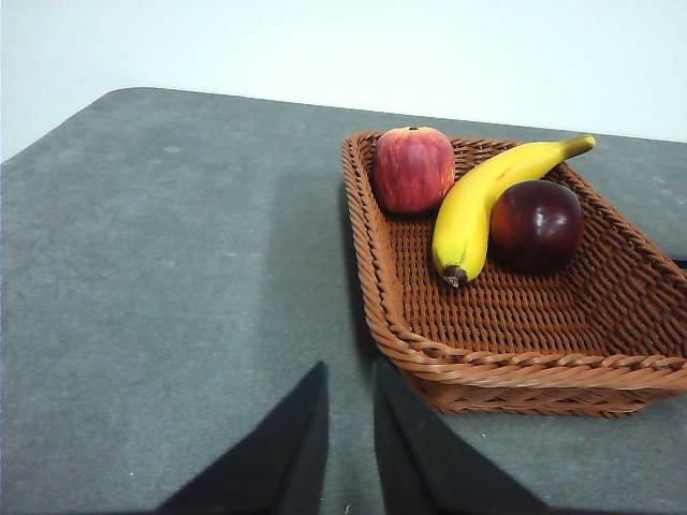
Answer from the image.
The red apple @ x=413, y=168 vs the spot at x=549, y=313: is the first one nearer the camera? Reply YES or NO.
NO

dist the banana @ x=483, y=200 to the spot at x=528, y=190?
Approx. 3.3 centimetres

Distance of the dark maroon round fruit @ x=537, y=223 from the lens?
Approx. 33.4 centimetres

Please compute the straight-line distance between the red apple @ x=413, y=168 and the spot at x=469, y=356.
Approx. 20.3 centimetres

